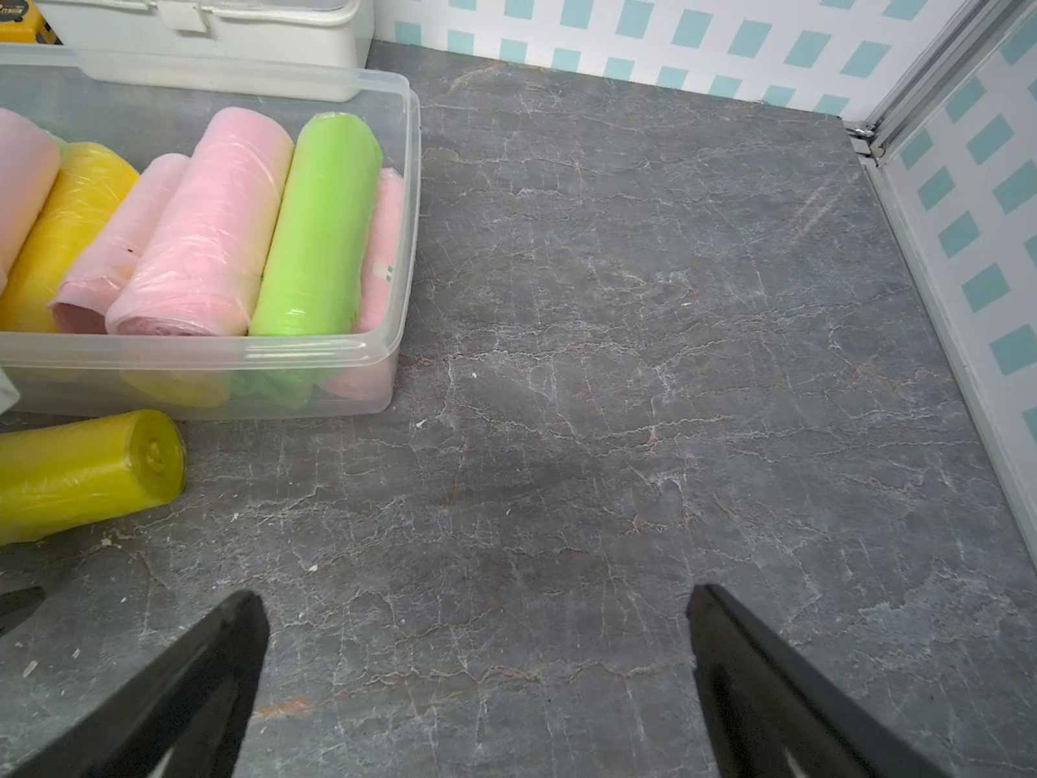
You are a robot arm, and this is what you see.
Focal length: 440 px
Which is it in the photo: is the storage box near [238, 363] up or down from the yellow roll near [17, 487]?
Up
Does the pink roll near [190, 293] measure wider than 10 cm?
No
In the frame, is the yellow roll near [17, 487] to the right or to the left of the storage box near [238, 363]?
Left
Horizontally in the image, is the yellow roll near [17, 487] on the left or the right of the pink roll near [190, 293]?
Left
Which horizontal direction in the frame leads the green roll near [311, 277] to the yellow roll near [17, 487]?
Left
To land on the yellow roll near [17, 487], should the green roll near [311, 277] move up or down on screen?
Down
